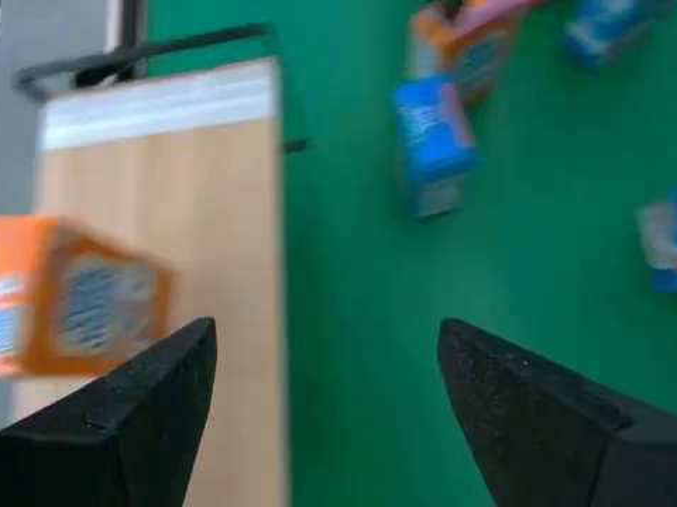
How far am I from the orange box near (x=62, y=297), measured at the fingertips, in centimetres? The gap is 15 cm.
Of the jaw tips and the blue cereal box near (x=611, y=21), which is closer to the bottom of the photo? The jaw tips are nearer the bottom of the photo than the blue cereal box near (x=611, y=21).
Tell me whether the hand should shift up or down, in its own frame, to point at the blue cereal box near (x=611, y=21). Shift up.
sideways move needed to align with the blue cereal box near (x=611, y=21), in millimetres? Should be 263 mm right.
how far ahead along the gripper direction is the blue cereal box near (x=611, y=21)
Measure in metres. I'd say 0.33 m.
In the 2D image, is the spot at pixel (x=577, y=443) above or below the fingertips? In the 2D image, the spot at pixel (x=577, y=443) is below the fingertips.
